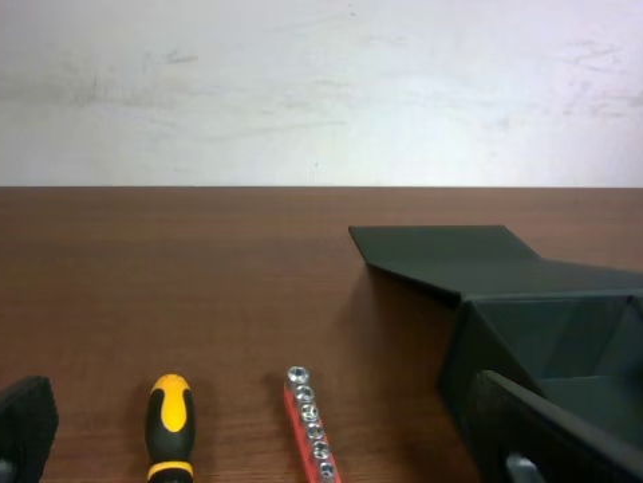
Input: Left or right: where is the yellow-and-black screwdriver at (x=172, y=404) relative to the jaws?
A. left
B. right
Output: A. left
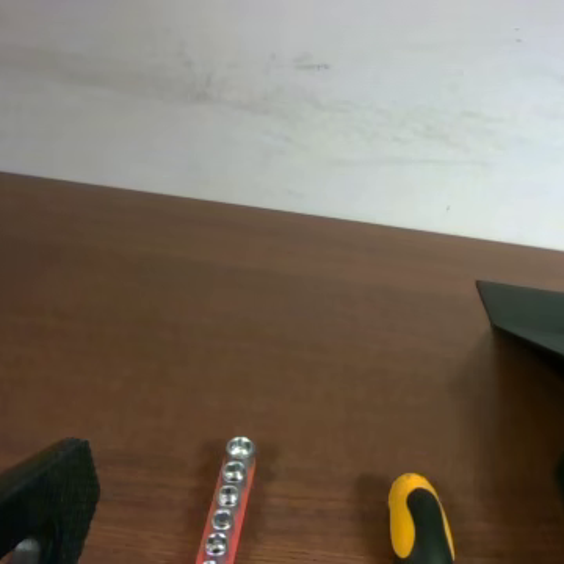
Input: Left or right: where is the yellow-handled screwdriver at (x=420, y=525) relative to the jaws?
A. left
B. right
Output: B. right
